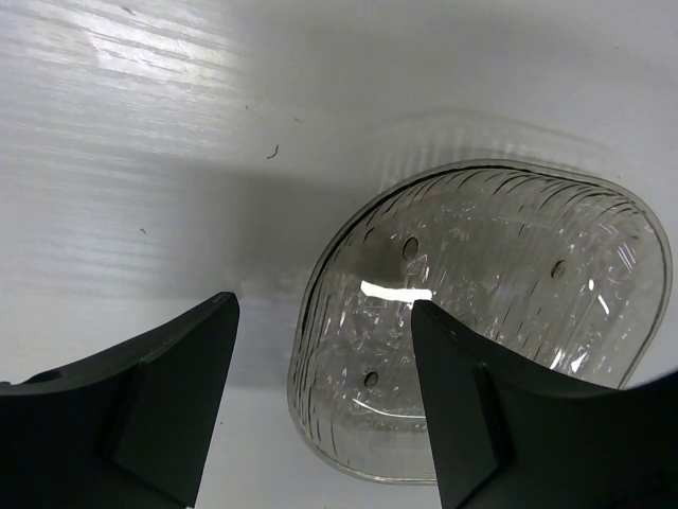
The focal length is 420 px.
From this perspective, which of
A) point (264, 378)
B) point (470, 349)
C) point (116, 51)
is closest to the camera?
point (470, 349)

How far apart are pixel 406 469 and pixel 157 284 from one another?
5.86 inches

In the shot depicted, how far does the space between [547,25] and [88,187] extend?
0.154 m

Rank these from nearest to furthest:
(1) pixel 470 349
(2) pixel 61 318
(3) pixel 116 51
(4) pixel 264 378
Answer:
(1) pixel 470 349, (3) pixel 116 51, (2) pixel 61 318, (4) pixel 264 378

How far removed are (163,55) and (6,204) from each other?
69 millimetres

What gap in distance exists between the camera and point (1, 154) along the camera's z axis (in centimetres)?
12.4

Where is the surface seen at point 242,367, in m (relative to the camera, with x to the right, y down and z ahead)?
(-0.039, 0.044, 0.167)

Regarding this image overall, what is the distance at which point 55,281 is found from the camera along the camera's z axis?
142 millimetres

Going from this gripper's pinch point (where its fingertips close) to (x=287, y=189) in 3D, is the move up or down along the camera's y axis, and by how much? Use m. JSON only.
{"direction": "up", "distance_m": 0.040}

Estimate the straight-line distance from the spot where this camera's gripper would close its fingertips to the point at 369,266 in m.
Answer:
0.023

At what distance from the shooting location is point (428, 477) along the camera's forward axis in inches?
8.27

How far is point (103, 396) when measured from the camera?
68 mm

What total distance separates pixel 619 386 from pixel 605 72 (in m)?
0.148

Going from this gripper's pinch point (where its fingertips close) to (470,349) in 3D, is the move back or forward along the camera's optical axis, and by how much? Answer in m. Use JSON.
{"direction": "back", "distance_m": 0.056}

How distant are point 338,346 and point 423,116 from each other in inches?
3.65

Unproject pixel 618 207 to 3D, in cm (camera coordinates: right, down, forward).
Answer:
(10.9, -2.0, 16.0)

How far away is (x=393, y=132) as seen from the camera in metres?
0.137

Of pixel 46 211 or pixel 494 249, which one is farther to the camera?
pixel 494 249

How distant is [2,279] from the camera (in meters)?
0.139

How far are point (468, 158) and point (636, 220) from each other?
78 millimetres

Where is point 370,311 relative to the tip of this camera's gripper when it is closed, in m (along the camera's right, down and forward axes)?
(0.018, 0.004, 0.015)

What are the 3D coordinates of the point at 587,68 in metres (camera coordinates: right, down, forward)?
(0.083, -0.063, 0.138)

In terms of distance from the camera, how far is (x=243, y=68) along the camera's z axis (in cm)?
12.4

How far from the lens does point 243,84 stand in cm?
12.5

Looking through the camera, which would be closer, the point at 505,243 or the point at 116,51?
the point at 116,51

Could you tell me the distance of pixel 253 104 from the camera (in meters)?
0.128

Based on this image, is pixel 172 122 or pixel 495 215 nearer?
pixel 172 122
